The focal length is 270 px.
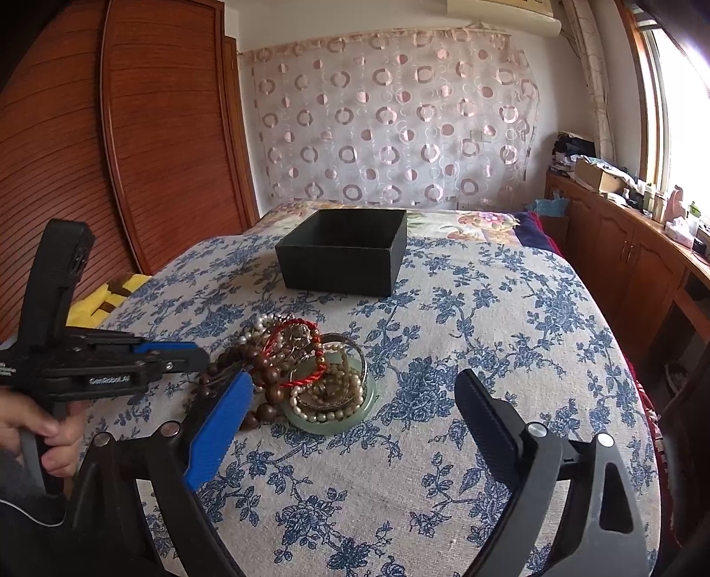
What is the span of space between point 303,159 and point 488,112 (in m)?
1.528

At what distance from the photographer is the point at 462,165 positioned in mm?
1793

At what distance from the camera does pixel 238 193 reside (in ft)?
4.324

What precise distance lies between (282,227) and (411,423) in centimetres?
123.4

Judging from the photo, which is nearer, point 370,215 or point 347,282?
point 347,282

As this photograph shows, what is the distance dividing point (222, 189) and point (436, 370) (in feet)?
4.493

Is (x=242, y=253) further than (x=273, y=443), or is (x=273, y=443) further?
(x=242, y=253)

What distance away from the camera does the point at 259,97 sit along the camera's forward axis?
1.742 meters

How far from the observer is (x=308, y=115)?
1.801m

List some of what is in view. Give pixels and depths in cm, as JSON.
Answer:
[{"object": "bed", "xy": [444, 444], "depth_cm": 15.2}, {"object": "black box", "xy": [344, 257], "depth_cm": 27.0}]

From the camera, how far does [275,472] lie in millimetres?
145

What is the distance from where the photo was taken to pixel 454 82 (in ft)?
4.654

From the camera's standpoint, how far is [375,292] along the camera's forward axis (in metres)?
0.286

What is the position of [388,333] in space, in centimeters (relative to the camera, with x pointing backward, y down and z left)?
(-24.4, 3.1, -3.1)

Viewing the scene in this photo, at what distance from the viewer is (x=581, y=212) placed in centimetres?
120.4

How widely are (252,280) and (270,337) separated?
0.162m

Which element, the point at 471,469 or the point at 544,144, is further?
the point at 544,144

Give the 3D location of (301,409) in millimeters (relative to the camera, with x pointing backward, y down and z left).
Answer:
(-182, 79, 37)
